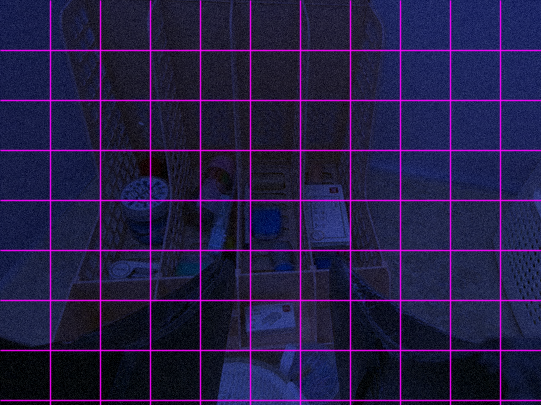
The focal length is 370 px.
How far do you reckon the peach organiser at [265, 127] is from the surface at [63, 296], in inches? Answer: 13.6
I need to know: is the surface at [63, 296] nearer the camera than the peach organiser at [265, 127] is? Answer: yep
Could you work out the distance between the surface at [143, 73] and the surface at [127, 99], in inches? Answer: 1.8
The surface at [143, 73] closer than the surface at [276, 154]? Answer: yep
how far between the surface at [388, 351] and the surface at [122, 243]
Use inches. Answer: 19.4
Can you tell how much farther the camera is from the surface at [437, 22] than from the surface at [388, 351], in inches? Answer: 16.0
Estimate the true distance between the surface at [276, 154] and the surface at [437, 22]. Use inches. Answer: 11.5
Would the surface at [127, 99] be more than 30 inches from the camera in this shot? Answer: nope
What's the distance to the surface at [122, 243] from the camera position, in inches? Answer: 19.6
